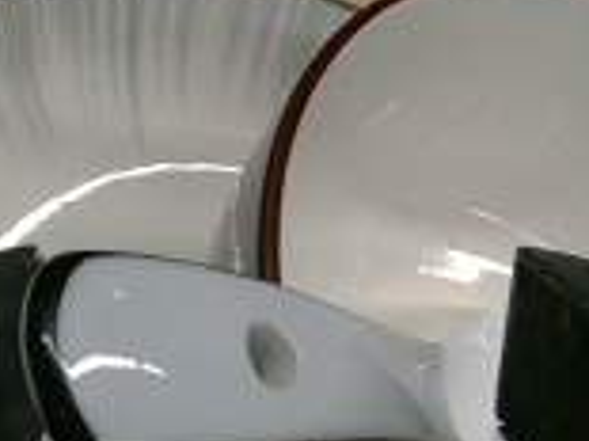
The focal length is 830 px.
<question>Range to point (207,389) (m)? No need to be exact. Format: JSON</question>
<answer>{"estimate_m": 0.06}</answer>
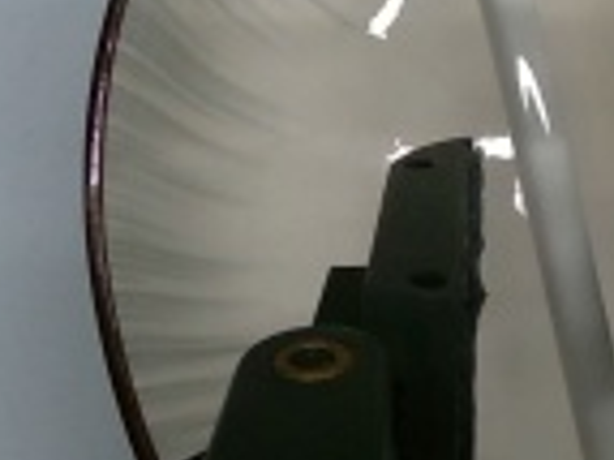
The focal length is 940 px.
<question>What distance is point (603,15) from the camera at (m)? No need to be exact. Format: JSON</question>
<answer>{"estimate_m": 0.15}</answer>
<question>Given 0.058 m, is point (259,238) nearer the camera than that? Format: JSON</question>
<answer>{"estimate": false}</answer>
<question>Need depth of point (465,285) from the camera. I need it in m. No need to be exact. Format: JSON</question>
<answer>{"estimate_m": 0.08}</answer>
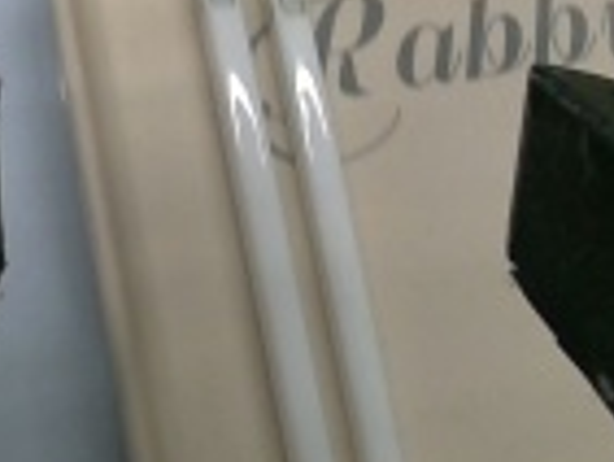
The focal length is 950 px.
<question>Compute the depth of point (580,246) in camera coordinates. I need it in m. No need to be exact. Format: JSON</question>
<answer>{"estimate_m": 0.10}</answer>
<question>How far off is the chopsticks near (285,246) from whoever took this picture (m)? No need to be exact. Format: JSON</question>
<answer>{"estimate_m": 0.15}</answer>
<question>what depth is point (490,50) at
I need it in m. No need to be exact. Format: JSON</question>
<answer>{"estimate_m": 0.17}</answer>
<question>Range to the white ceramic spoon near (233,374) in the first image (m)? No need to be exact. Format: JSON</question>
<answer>{"estimate_m": 0.06}</answer>
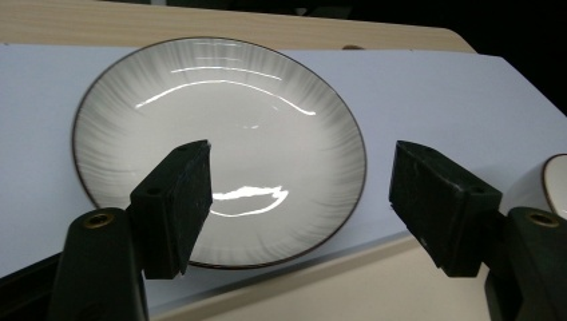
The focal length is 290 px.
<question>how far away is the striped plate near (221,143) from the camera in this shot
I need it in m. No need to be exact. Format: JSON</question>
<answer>{"estimate_m": 0.21}</answer>
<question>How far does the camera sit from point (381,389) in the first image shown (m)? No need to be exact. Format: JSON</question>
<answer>{"estimate_m": 0.08}</answer>
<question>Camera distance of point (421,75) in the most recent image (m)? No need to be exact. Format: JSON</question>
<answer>{"estimate_m": 0.34}</answer>
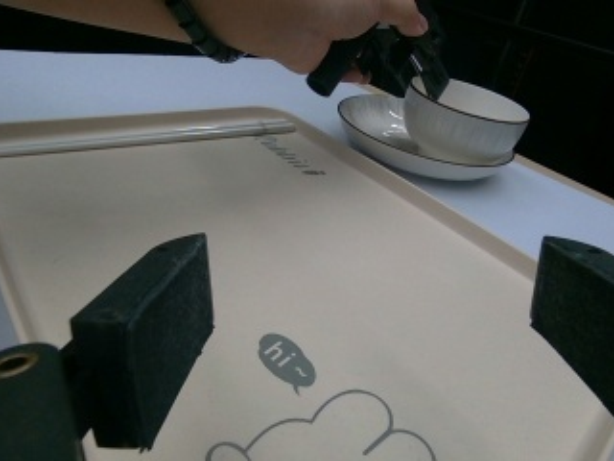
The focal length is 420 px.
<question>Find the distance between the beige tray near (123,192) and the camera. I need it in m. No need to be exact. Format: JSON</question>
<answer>{"estimate_m": 0.28}</answer>
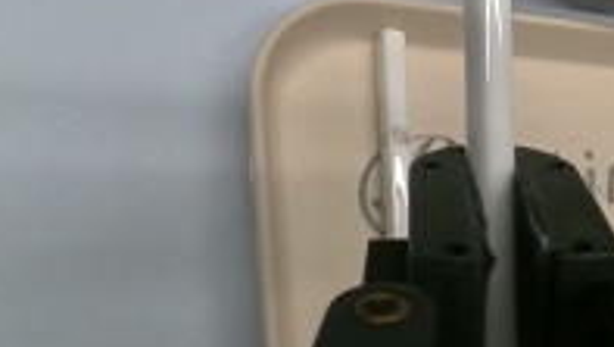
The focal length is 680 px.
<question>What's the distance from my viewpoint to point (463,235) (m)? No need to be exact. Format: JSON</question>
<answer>{"estimate_m": 0.08}</answer>
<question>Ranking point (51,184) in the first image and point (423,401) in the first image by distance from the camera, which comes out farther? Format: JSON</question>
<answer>{"estimate": "point (51,184) in the first image"}</answer>
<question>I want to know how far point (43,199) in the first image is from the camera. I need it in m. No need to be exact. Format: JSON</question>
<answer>{"estimate_m": 0.15}</answer>
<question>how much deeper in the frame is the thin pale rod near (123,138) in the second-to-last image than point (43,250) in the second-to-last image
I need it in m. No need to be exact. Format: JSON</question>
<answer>{"estimate_m": 0.12}</answer>
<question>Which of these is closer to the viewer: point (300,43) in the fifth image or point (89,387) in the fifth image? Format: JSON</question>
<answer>{"estimate": "point (89,387) in the fifth image"}</answer>
